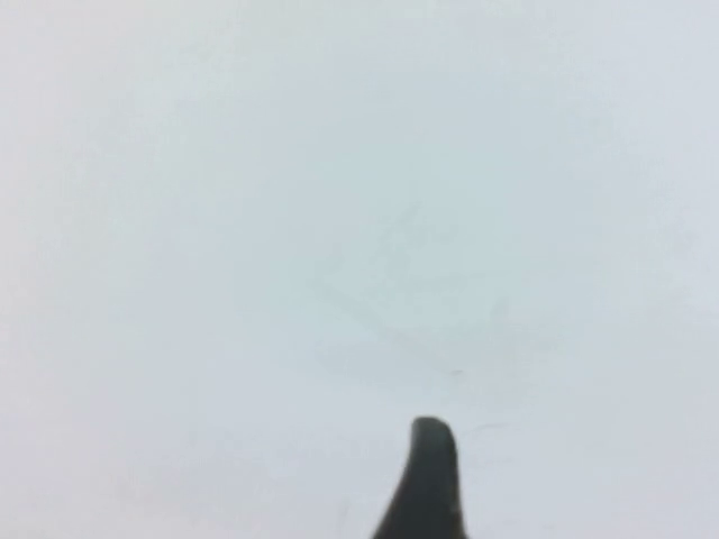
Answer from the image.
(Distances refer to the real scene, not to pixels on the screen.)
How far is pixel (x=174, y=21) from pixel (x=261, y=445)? 17.9cm.
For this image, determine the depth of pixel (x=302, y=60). 27.2cm.
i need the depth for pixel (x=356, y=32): 27.0cm.
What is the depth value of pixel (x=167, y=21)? 28.0cm.
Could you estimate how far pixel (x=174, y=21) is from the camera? 28.0cm.
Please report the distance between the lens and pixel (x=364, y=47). 26.9cm.
